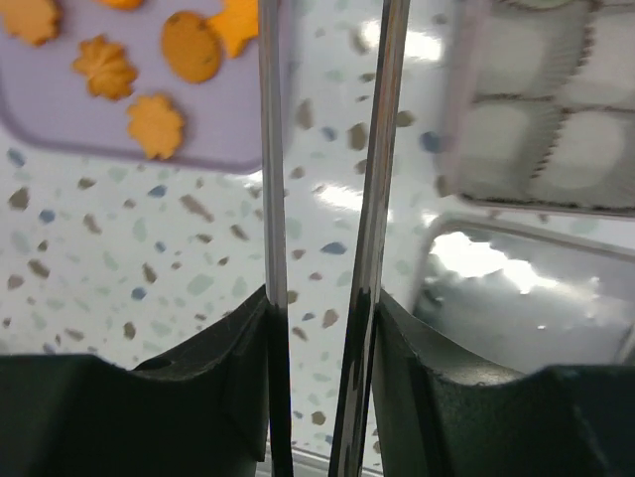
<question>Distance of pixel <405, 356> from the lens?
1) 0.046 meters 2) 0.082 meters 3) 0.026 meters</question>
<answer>2</answer>
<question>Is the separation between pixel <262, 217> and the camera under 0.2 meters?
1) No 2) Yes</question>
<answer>1</answer>
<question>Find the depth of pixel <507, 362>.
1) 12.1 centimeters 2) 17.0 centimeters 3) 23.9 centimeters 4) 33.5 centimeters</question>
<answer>4</answer>
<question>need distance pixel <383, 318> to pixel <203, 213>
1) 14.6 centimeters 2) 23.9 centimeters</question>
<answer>2</answer>
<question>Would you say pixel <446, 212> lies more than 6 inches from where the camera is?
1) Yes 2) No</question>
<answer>1</answer>
